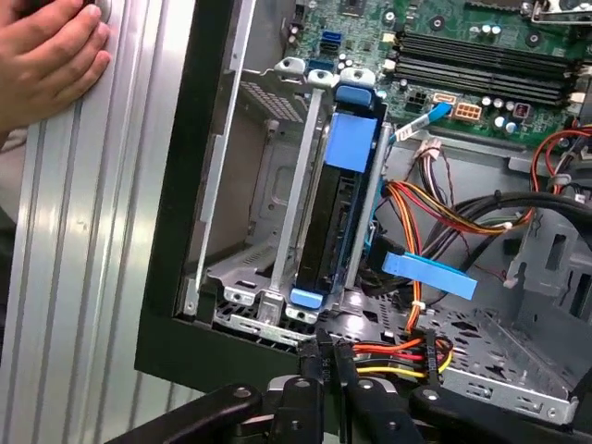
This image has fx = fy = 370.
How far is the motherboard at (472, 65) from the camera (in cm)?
28.1
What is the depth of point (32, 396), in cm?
41.6
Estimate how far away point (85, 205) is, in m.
0.385
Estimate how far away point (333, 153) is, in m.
0.182
